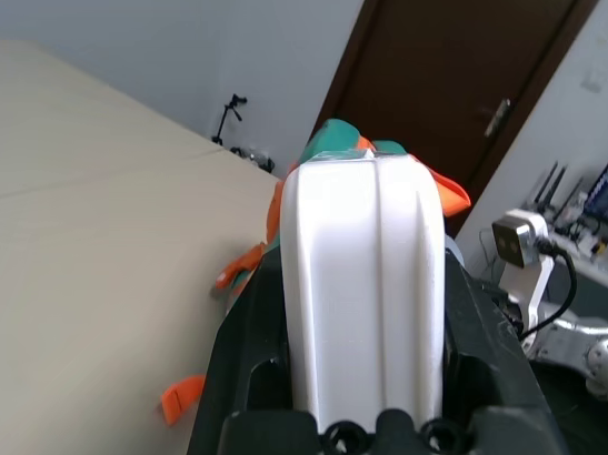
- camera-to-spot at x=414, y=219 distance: 0.08 meters
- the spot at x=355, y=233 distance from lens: 0.08 meters
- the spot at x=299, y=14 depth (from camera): 2.42 meters
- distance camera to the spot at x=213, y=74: 2.58 meters
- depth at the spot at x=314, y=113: 2.58 meters
